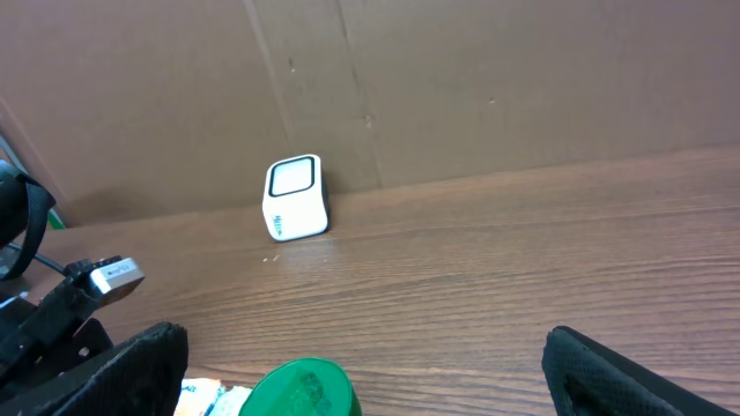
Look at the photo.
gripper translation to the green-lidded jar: left by 1.3 inches; down by 4.0 inches; forward by 2.8 inches
